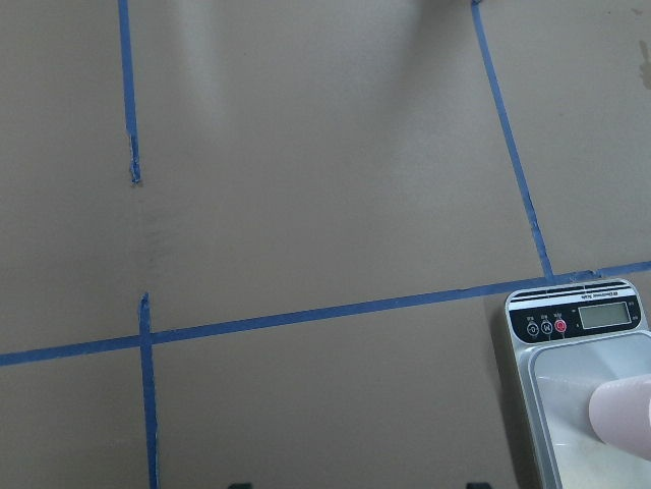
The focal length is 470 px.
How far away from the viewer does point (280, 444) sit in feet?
1.35

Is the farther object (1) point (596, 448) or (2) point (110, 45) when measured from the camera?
(2) point (110, 45)

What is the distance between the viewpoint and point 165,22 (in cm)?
50.2

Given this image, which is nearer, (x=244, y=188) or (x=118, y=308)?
(x=118, y=308)

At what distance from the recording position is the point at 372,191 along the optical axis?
48.7 cm

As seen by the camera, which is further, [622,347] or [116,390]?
[622,347]

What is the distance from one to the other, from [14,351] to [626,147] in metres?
0.66

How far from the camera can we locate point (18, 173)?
0.44m

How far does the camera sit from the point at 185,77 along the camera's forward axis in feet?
1.60

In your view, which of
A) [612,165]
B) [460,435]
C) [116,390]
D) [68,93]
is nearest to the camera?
[116,390]

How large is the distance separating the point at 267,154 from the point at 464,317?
0.839 feet

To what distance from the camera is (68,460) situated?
0.39m

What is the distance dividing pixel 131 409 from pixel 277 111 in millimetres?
316

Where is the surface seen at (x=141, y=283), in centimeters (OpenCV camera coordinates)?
(-16.7, 3.3, 43.1)

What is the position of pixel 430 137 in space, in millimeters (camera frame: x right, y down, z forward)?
(114, -119, 513)

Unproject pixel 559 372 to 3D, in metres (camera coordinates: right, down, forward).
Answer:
(0.214, 0.114, 0.432)

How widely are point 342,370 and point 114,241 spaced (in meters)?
0.24

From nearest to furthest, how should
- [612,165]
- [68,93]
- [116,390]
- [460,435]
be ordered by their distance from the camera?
[116,390], [460,435], [68,93], [612,165]

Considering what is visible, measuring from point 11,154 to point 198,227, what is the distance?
18.8 centimetres

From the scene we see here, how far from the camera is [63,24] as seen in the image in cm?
48.4

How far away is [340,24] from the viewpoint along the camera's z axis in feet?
1.75

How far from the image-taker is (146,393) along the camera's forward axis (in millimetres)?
408

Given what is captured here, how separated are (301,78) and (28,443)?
0.42 metres
